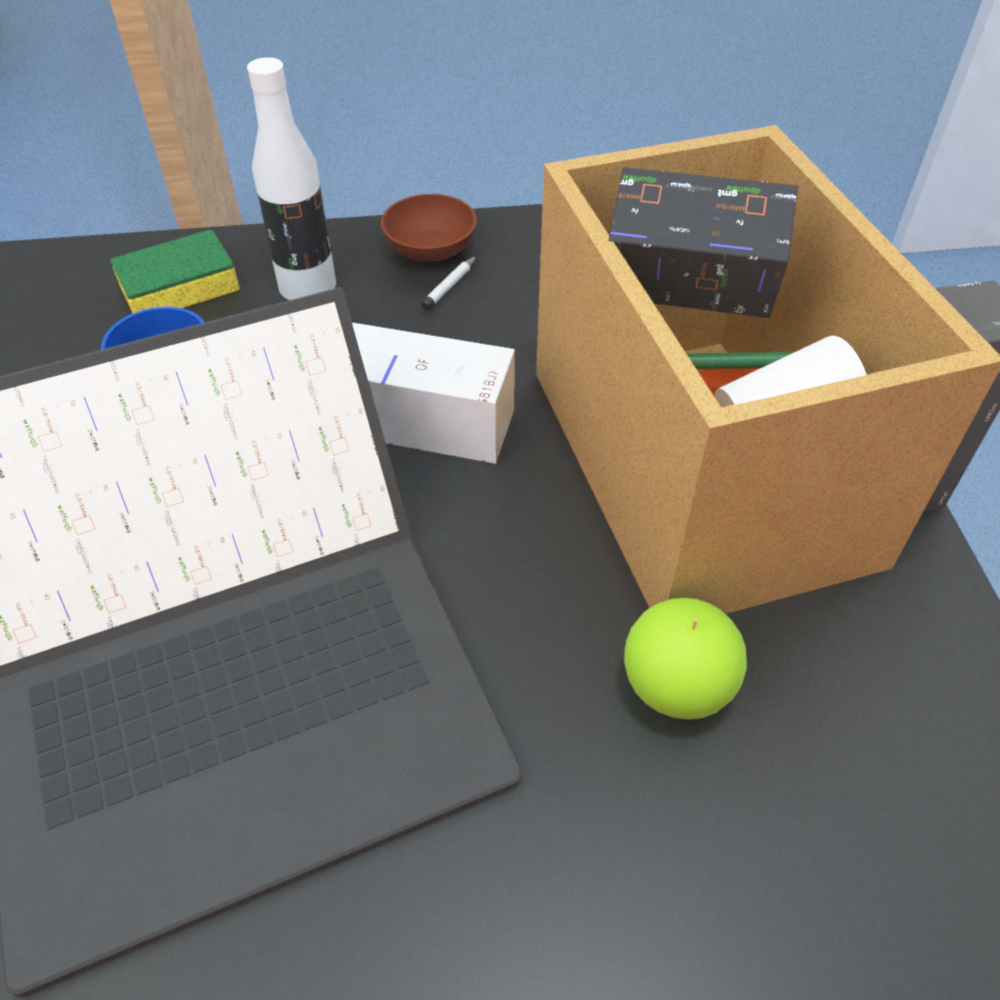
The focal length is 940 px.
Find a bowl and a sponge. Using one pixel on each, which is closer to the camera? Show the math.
Bowl: at (429, 226), depth ≈ 104.5 cm
Sponge: at (176, 273), depth ≈ 94.5 cm
Depths: 94.5 < 104.5
Closer: sponge
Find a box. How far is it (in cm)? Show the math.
Position in the image: (705, 239)
Edges: (610, 230), (789, 252)
Size in the image = √((789 - 610)² + (252 - 230)²) = 180 px
Actual size ≈ 12.4 cm
Depth = focal length × actual size / size in the image = 940 × 12.4 / 180 = 64.8 cm
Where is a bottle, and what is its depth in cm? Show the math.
Position in the image: (288, 189)
Edges: (255, 183), (317, 170)
Size in the image = √((317 - 255)² + (183 - 170)²) = 63 px
Actual size ≈ 5.9 cm
Depth = focal length × actual size / size in the image = 940 × 5.9 / 63 = 88.0 cm
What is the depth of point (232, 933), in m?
0.575
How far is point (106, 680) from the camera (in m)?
0.673
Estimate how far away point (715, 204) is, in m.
0.663
